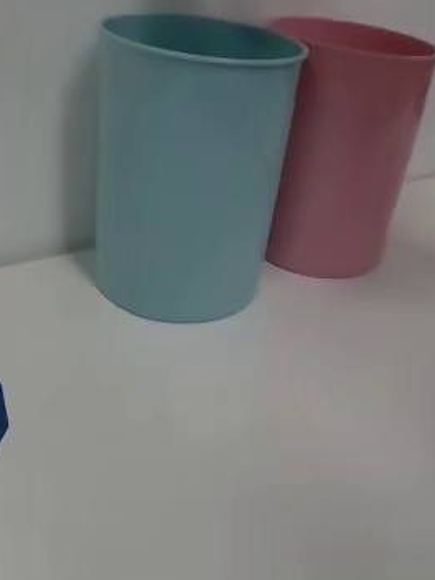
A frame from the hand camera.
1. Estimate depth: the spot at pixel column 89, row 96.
0.537 metres
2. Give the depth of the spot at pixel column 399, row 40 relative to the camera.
0.584 metres
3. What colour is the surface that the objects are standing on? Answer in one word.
White
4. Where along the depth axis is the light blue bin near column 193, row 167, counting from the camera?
0.440 metres
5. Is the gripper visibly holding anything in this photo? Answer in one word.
No
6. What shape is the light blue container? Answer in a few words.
A slightly tapered open cylinder
